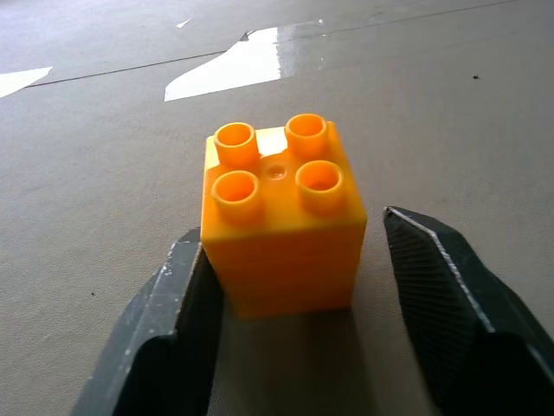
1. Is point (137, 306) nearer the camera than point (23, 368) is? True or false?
True
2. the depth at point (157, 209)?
Around 12.3 cm
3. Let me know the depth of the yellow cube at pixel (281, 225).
Around 6.9 cm
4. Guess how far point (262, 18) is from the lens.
Around 23.9 cm
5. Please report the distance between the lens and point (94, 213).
Around 12.5 cm
